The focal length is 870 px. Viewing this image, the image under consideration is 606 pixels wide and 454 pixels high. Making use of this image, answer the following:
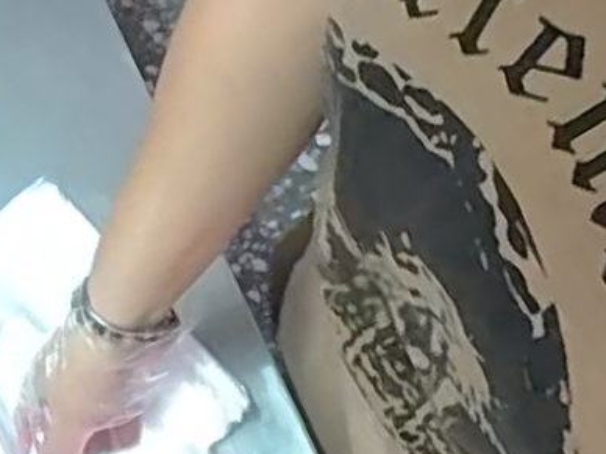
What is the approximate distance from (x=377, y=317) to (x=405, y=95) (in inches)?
6.22

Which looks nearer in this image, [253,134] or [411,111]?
[411,111]

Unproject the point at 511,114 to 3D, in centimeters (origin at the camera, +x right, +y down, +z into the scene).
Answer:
(5.3, -2.9, 24.5)

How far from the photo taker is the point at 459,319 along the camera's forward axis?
282mm

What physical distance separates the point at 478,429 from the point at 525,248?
0.264ft

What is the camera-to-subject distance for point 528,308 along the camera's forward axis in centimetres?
25.1

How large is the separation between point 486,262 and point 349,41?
0.082m

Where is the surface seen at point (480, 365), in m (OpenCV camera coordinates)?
(0.052, 0.043, 0.281)

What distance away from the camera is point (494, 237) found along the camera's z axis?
0.255m

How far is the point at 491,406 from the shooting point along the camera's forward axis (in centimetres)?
28.4

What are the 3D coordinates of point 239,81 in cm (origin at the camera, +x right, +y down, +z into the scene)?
(-3.0, -6.7, 40.8)

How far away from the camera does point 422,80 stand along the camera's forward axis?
262mm

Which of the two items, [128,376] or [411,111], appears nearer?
[411,111]

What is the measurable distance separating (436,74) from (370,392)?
22.0 centimetres

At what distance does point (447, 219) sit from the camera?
269 mm

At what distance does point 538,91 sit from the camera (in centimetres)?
23.8

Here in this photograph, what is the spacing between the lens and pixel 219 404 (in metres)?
0.561

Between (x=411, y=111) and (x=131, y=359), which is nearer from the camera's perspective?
(x=411, y=111)

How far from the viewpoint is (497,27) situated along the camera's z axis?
24.0cm

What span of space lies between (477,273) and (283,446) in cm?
35.1

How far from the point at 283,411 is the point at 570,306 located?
0.378 m
